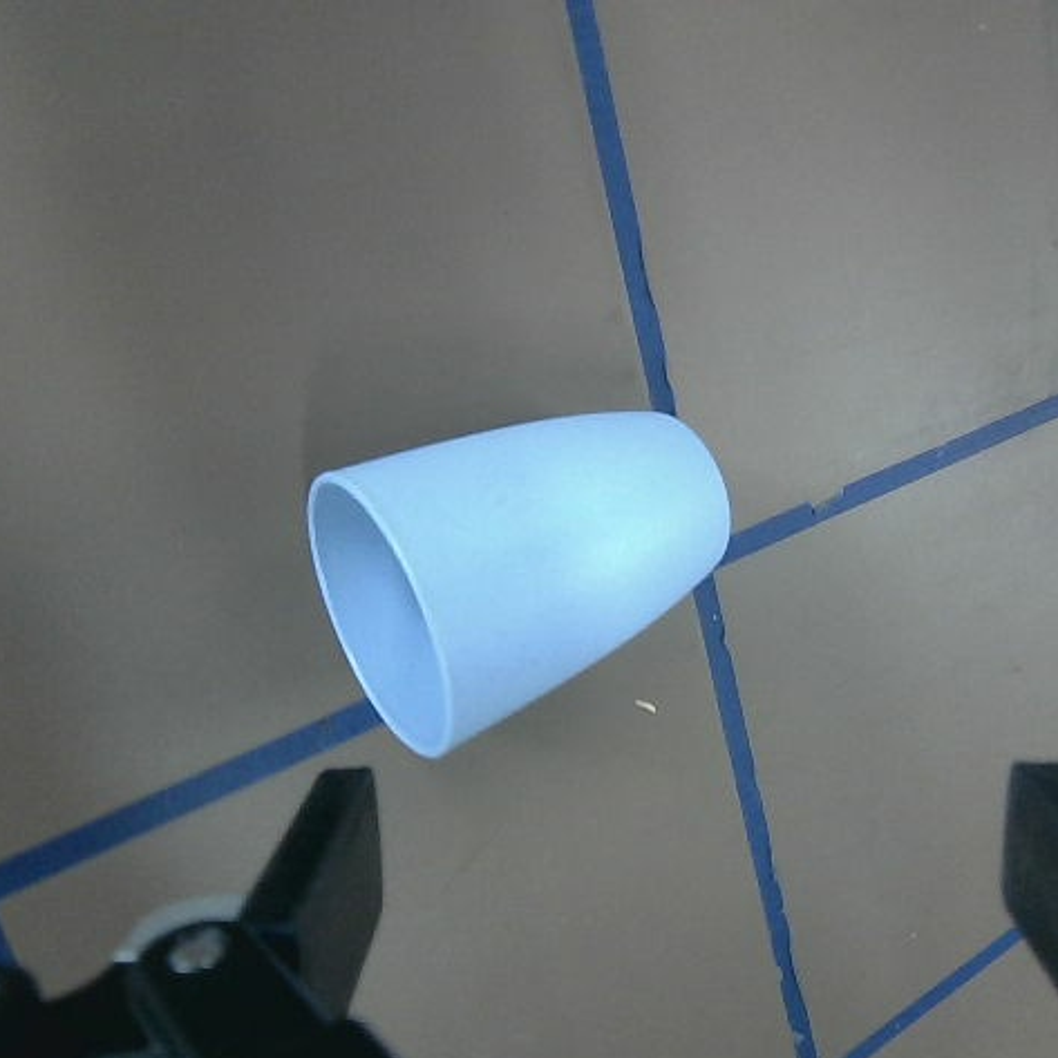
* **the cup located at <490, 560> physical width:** 7 centimeters
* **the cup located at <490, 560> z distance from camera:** 25 centimeters
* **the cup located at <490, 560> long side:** 12 centimeters
